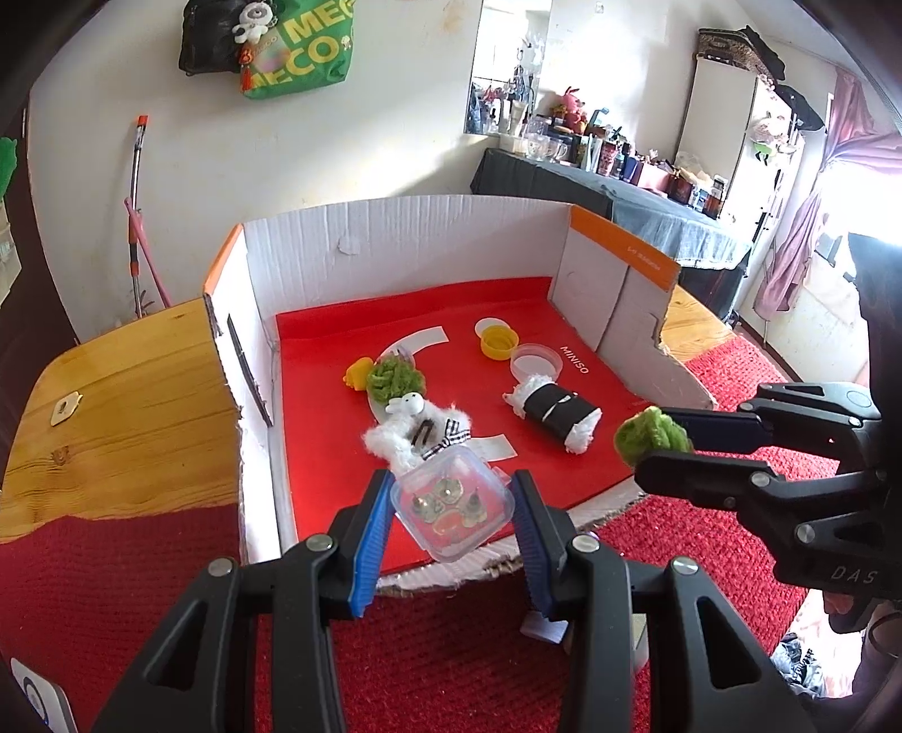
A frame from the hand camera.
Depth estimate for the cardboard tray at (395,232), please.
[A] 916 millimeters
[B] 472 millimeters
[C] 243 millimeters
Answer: [C] 243 millimeters
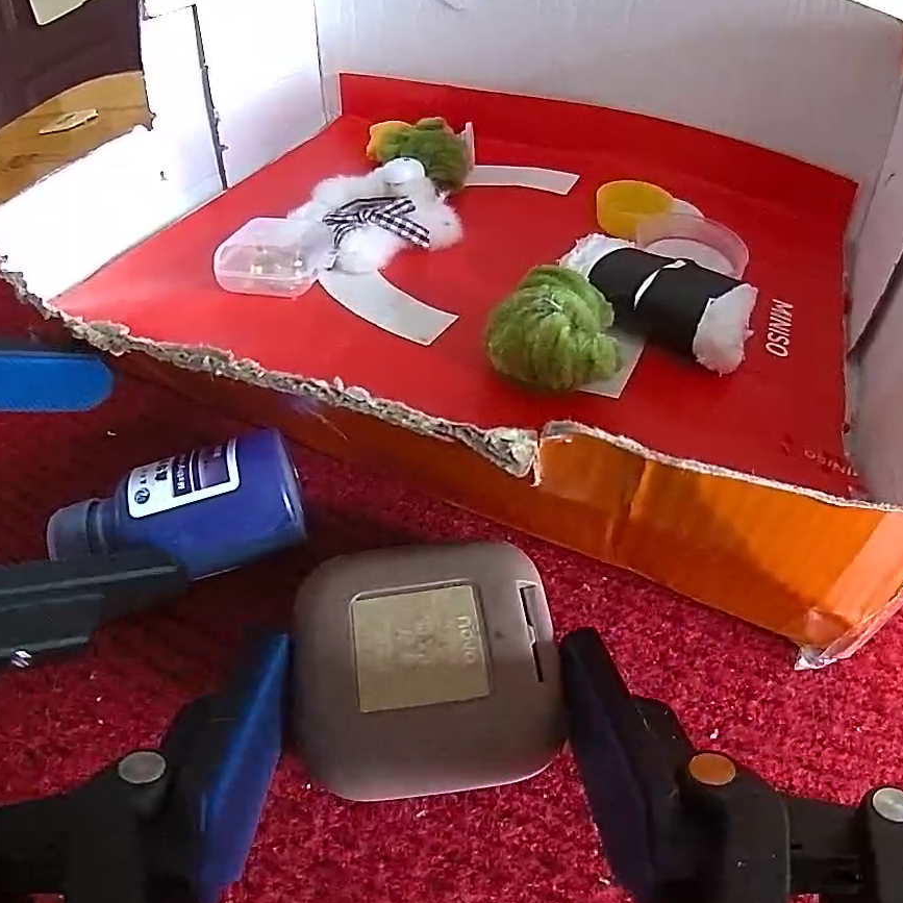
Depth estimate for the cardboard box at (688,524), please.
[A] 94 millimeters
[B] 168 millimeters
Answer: [A] 94 millimeters
